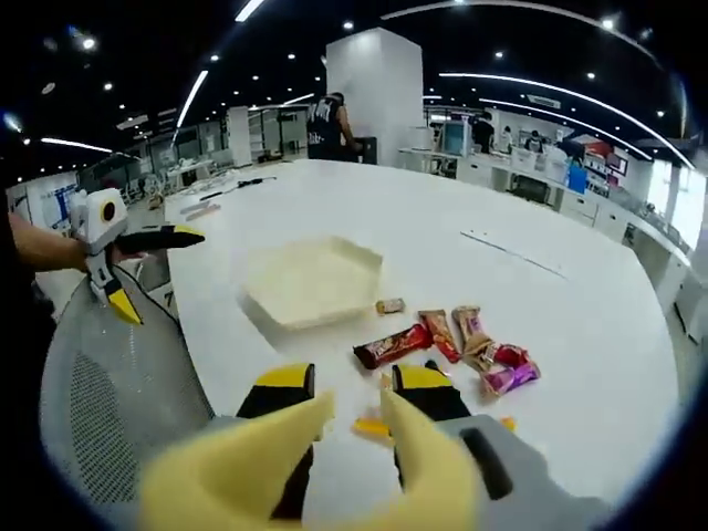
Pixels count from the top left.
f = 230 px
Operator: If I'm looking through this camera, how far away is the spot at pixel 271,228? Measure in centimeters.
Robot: The spot at pixel 271,228 sits about 56.4 cm away.
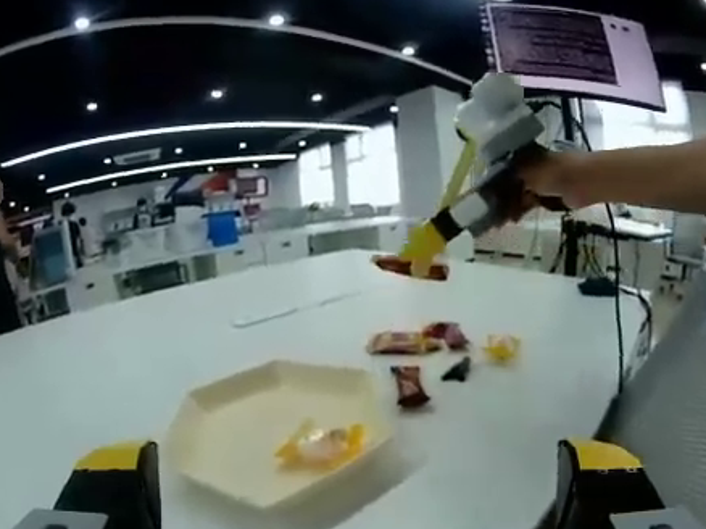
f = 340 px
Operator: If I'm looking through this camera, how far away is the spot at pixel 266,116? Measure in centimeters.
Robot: The spot at pixel 266,116 sits about 485.2 cm away.
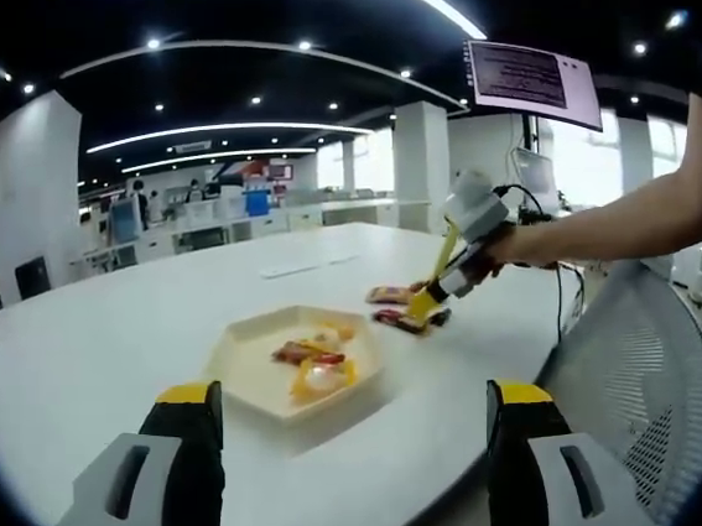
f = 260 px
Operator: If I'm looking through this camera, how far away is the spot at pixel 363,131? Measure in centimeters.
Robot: The spot at pixel 363,131 sits about 495.1 cm away.
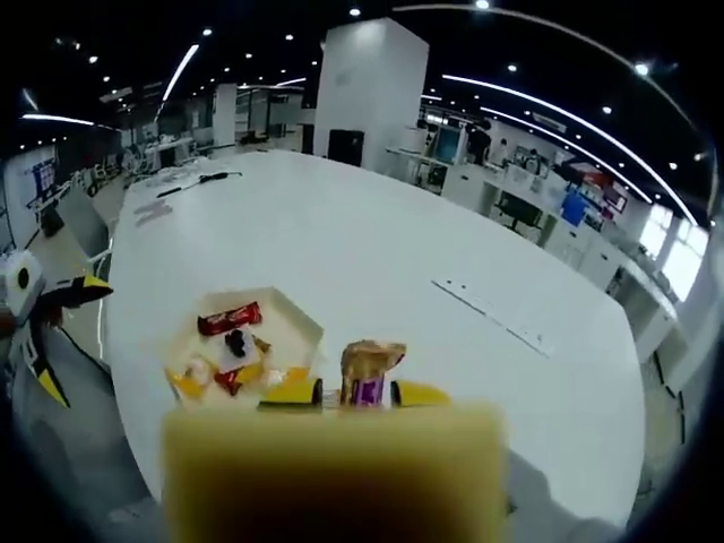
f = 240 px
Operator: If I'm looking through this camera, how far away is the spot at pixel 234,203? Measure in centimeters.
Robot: The spot at pixel 234,203 sits about 66.7 cm away.
